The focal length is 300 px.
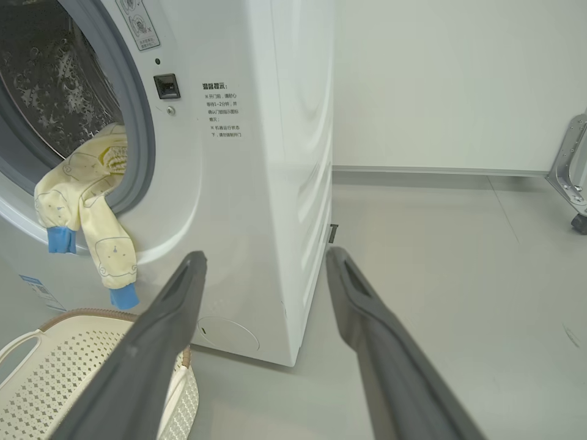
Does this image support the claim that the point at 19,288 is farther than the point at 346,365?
Yes

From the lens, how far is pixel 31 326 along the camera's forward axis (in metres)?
0.645

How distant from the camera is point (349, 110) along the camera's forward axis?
877 millimetres

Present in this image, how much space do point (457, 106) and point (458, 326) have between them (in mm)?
566

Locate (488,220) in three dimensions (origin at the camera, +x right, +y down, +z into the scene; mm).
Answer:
(518, 3, 849)

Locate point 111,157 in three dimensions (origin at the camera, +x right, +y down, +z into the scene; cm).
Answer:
(-28.6, -9.8, 45.2)

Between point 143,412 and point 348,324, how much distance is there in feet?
0.185

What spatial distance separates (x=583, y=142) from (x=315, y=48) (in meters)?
0.862

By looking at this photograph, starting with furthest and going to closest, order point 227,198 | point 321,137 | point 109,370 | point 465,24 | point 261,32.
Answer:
point 465,24 → point 321,137 → point 227,198 → point 261,32 → point 109,370

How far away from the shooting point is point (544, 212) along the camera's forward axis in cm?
85.8

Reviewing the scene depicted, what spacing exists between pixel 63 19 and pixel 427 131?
0.898 m

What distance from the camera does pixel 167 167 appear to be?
1.101 feet

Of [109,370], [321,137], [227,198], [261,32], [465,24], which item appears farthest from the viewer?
[465,24]

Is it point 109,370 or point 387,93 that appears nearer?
point 109,370

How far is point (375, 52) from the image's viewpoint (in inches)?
30.82

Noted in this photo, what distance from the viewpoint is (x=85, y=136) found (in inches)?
21.57

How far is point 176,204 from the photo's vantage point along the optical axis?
0.364 metres

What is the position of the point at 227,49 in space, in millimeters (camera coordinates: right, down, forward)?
(-51, -132, 229)

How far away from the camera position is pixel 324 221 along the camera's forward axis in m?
0.704

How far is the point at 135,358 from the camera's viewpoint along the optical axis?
0.064 meters

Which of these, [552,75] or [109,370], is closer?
[109,370]

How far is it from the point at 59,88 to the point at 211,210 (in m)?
0.474

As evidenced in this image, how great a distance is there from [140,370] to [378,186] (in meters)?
1.019
